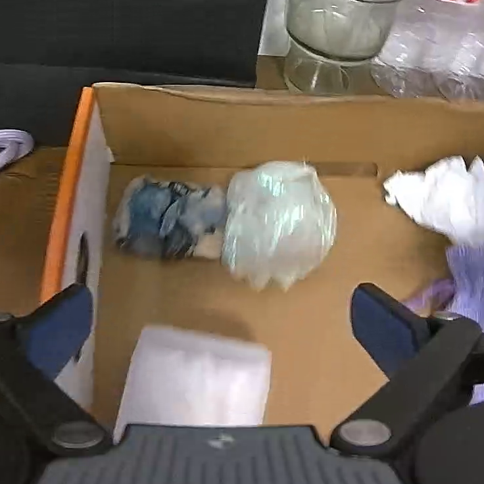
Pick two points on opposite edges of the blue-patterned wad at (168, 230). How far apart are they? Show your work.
True size ≈ 4.7 cm
Edge pixels: (164, 259), (175, 182)
Size in pixels = √((175 − 164)² + (259 − 182)²) = 78 px
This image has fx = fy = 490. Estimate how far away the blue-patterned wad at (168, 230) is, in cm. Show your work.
Distance from the camera = focal length × true size ÷ size in pixels = 490 × 4.7 ÷ 78 = 29.5 cm
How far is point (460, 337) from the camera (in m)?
0.087
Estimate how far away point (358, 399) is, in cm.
24.0
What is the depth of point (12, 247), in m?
0.280
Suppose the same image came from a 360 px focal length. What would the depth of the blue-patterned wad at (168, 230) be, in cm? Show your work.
Distance from the camera = focal length × true size ÷ size in pixels = 360 × 4.7 ÷ 78 = 21.7 cm
